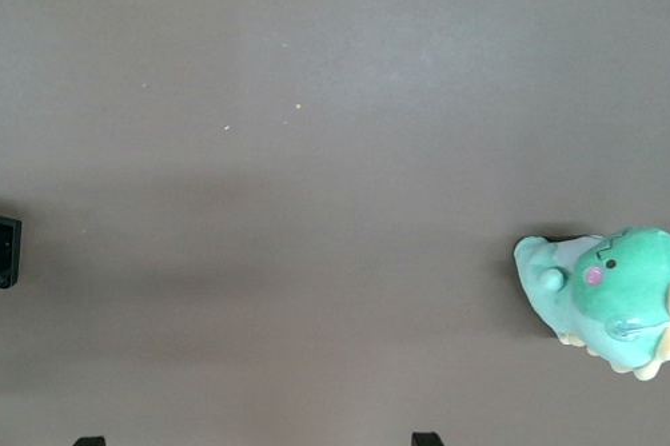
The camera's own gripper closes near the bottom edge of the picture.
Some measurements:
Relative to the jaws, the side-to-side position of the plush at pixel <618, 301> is 28.7 centimetres to the right.
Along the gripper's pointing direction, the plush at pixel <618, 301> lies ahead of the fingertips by 26.6 centimetres.
